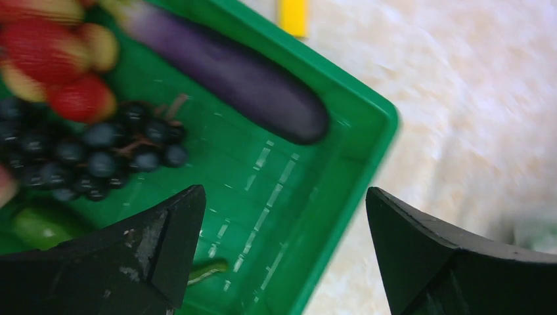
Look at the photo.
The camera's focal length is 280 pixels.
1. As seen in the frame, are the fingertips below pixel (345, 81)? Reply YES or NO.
YES
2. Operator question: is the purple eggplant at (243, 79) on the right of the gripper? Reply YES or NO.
NO
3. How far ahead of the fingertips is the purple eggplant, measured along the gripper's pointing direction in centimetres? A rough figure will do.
about 10 centimeters
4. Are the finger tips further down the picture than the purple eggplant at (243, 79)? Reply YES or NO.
YES
